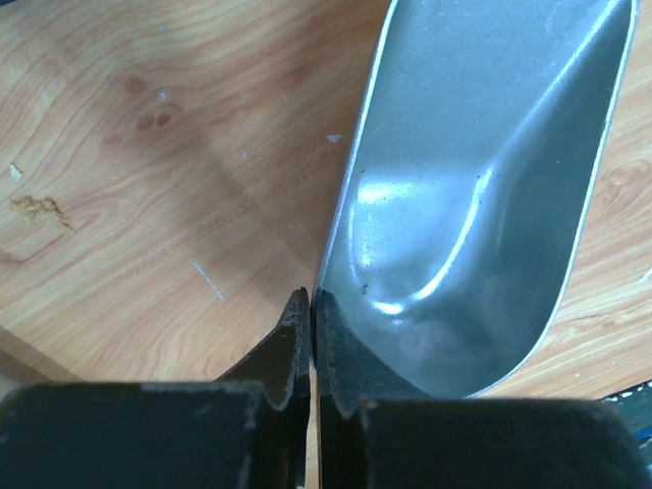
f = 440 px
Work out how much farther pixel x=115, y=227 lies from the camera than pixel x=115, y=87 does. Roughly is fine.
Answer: 0.03 m
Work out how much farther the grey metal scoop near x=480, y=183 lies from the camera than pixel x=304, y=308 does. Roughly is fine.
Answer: 0.02 m
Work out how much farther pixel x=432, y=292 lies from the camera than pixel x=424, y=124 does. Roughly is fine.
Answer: 0.03 m
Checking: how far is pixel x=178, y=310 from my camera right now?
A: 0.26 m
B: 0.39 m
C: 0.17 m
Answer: C
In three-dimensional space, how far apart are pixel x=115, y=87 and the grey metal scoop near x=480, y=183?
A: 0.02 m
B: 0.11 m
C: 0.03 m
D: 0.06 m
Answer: B
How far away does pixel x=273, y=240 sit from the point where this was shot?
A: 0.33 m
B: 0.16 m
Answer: B
